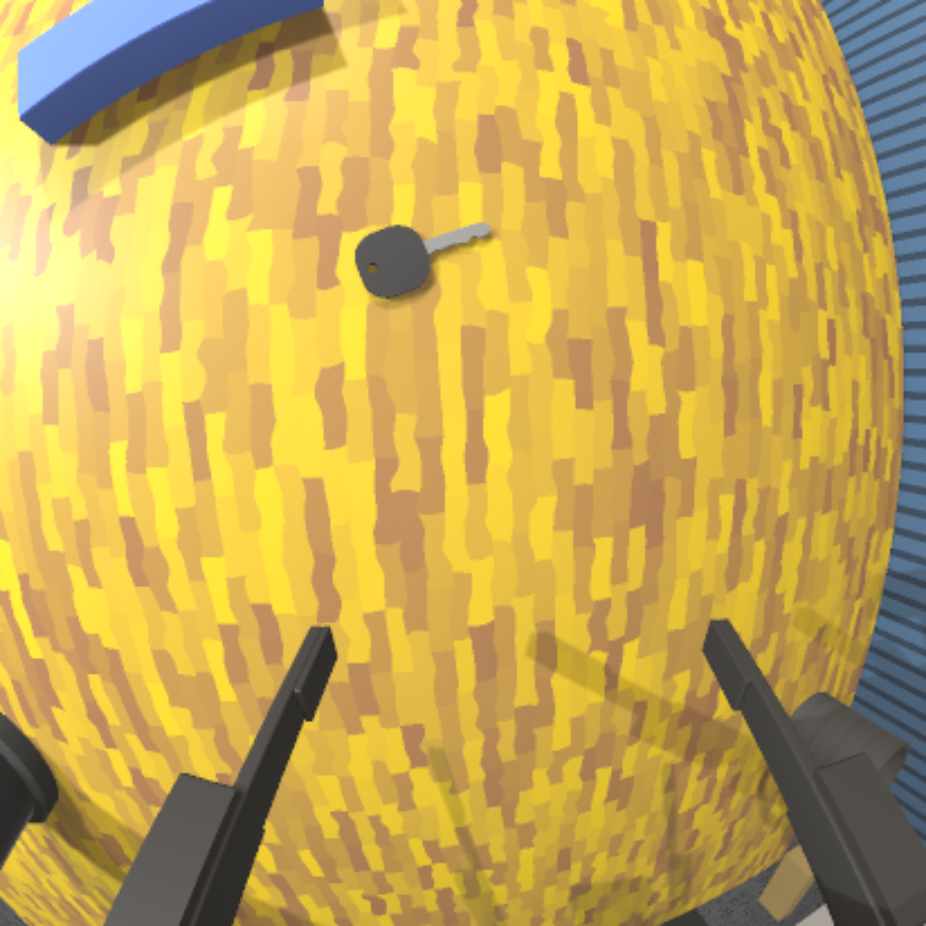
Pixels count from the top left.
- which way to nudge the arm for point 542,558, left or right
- right
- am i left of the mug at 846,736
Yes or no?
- yes
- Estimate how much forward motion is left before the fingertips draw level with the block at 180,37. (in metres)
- roughly 0.064m
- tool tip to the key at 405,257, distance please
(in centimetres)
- roughly 14.4cm
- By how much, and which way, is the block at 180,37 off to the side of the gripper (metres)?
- 0.143m left
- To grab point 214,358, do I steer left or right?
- left
